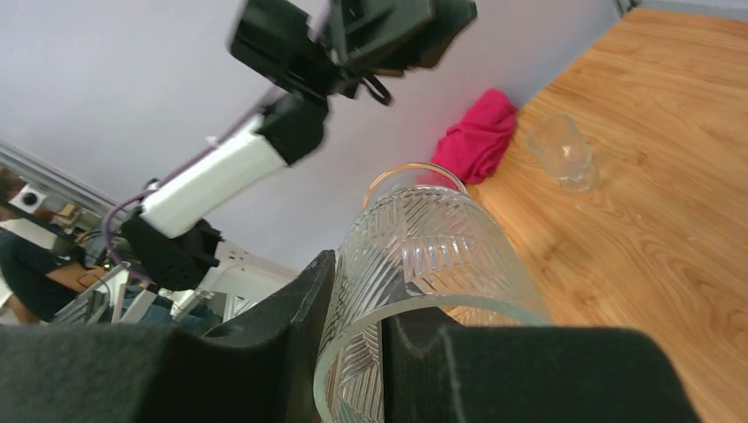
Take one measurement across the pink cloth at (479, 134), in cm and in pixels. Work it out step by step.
Actual size: about 10.8 cm
Endpoints: (460, 123), (505, 151)
Size in pixels = sqrt((505 - 460)^2 + (151 - 123)^2) = 53 px
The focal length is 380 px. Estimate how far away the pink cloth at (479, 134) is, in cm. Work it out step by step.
Distance = focal length * actual size / size in pixels = 380 * 10.8 / 53 = 77.4 cm
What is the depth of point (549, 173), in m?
0.57
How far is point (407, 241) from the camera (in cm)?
10.7
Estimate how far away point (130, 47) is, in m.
0.64
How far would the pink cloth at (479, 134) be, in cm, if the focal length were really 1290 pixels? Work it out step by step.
Distance = focal length * actual size / size in pixels = 1290 * 10.8 / 53 = 262.9 cm
